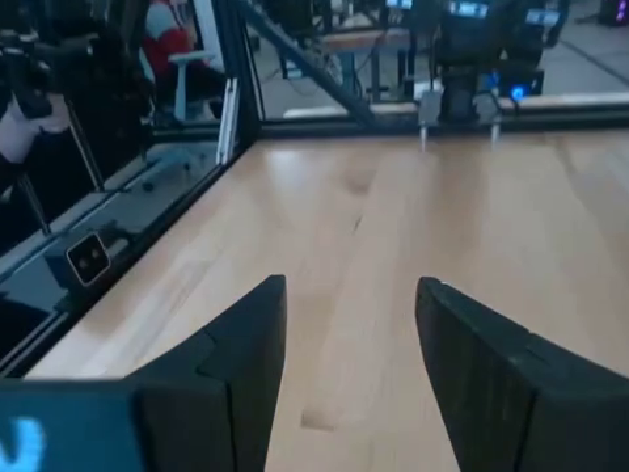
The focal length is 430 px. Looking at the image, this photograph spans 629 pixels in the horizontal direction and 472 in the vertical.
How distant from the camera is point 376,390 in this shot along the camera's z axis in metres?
0.285

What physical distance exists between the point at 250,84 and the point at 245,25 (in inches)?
3.66

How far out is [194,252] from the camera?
47.1 centimetres

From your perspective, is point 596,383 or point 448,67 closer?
point 596,383

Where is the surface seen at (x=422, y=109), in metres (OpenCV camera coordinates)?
(0.168, -0.196, 0.662)

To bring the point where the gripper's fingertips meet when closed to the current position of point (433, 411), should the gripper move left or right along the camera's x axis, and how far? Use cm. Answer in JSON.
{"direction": "right", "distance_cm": 6.4}

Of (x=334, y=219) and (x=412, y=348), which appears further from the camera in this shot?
(x=334, y=219)

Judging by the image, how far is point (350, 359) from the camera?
12.23 inches

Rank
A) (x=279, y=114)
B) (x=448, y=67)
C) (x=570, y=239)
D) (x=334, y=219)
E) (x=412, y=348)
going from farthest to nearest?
1. (x=279, y=114)
2. (x=448, y=67)
3. (x=334, y=219)
4. (x=570, y=239)
5. (x=412, y=348)

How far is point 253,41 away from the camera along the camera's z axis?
0.696 meters

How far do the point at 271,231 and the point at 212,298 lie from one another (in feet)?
0.395

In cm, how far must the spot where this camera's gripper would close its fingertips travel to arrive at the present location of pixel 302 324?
24.8

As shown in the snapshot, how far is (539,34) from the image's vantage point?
1.421 feet

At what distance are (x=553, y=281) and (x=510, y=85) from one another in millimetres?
401

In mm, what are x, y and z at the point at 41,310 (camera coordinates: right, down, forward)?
(-275, 75, 425)

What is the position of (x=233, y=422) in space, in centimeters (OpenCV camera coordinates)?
(-1.1, 2.7, 6.0)

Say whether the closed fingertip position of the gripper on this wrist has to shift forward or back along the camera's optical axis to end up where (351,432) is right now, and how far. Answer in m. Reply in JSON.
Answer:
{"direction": "forward", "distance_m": 0.152}

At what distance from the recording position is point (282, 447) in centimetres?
25.8

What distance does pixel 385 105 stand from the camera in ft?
2.548

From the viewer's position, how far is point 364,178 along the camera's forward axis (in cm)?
57.8

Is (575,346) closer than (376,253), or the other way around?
(575,346)

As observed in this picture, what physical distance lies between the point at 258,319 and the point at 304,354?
0.253 meters

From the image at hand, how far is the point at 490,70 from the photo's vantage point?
631mm

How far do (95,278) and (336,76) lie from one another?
482 millimetres

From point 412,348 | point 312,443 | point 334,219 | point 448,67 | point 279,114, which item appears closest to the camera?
point 312,443

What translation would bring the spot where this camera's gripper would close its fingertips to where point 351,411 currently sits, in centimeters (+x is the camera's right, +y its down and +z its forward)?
(1.4, 9.4, 16.4)

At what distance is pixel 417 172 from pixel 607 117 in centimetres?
31.1
